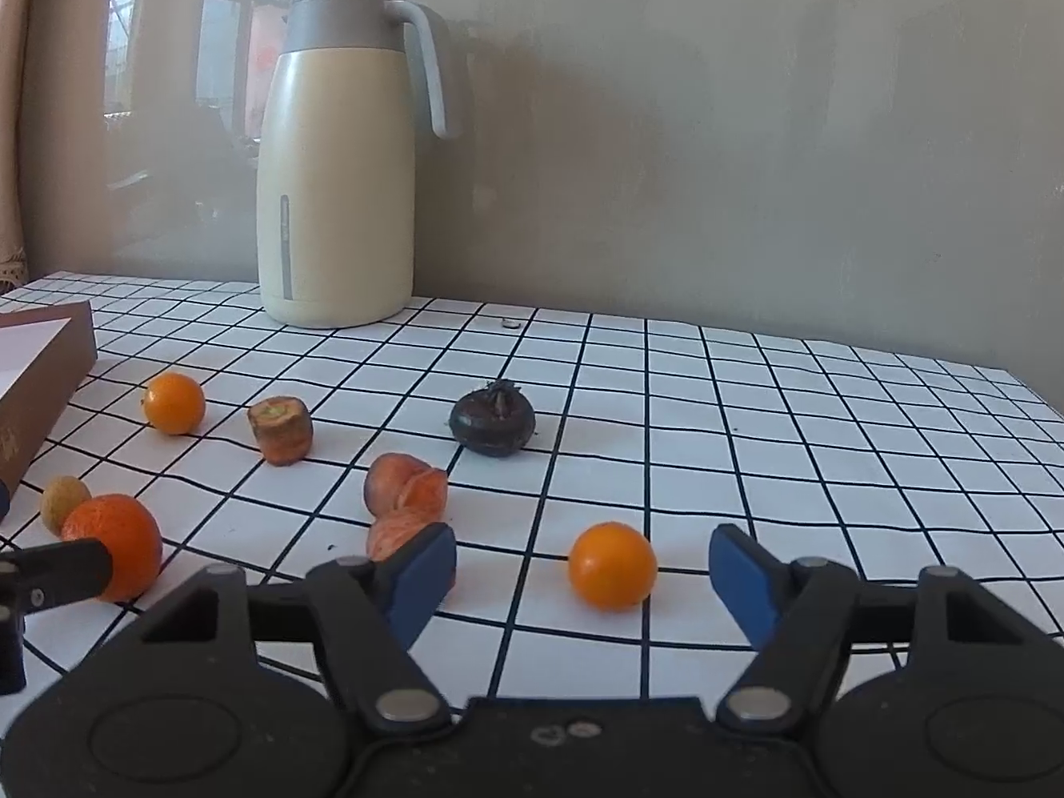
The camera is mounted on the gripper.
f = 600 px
Input: If they were exactly equal in size, which would fill more of the frame: the fruit at (610,559) or the cream thermos jug?
Output: the fruit
Input: Tracing a straight line with your finger from the cream thermos jug toward the fruit at (610,559), do you move left or right?
Output: right
Input: With focus locked on the fruit at (610,559), does the cream thermos jug sit in front of the focus or behind the focus?
Output: behind the focus
Input: If you cut the photo in half but wanted to keep the cream thermos jug, which half would you keep, right or left?
Output: left
